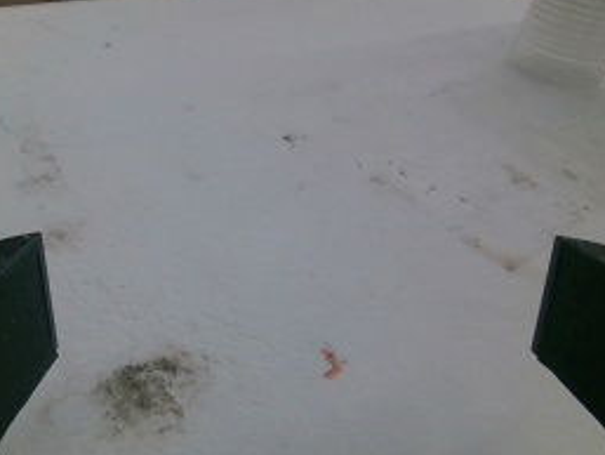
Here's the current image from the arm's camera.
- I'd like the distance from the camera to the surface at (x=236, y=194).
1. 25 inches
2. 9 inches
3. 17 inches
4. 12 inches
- 2
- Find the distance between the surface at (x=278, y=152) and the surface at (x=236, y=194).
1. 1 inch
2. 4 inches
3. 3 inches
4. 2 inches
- 4
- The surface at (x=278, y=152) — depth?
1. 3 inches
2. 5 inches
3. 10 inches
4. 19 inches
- 3
